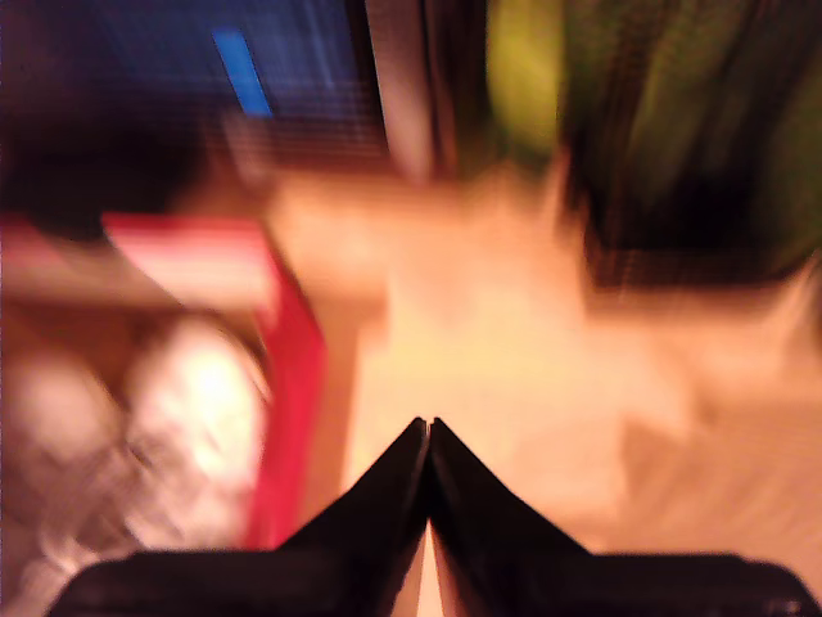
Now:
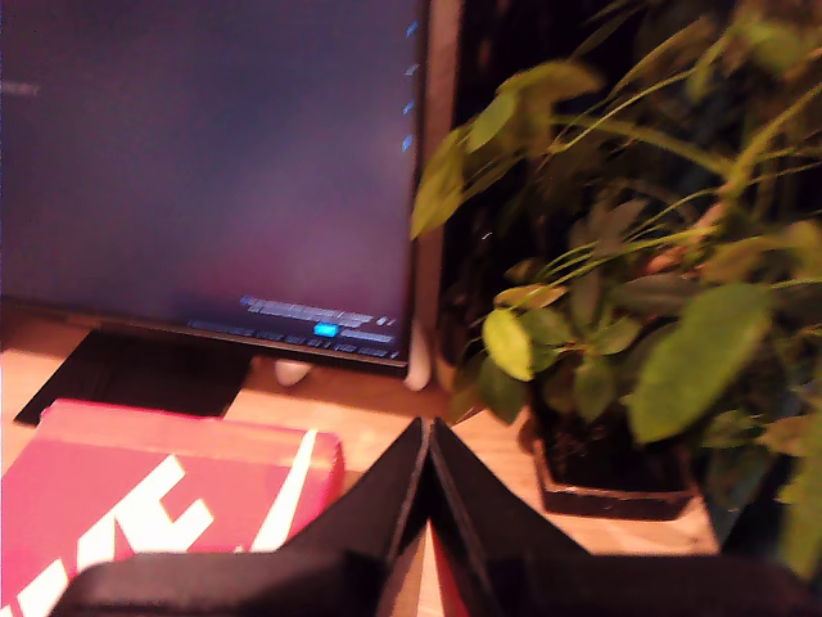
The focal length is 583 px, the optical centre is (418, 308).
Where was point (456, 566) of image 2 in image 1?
on the gripper
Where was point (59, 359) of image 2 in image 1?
out of view
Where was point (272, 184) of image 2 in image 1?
out of view
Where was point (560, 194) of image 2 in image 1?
out of view
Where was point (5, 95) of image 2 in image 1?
out of view
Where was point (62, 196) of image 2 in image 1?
out of view
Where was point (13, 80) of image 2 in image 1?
out of view
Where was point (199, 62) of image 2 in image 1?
out of view
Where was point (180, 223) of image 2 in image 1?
out of view
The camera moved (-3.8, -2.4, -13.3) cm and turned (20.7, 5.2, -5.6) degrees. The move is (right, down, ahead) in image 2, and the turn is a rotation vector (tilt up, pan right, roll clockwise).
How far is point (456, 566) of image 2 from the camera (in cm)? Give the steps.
In image 1: it moves with the camera, so can't triangulate
Estimated depth ~ 9.2 cm
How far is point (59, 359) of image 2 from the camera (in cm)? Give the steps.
In image 1: out of view, so can't triangulate
Estimated depth ~ 61.6 cm
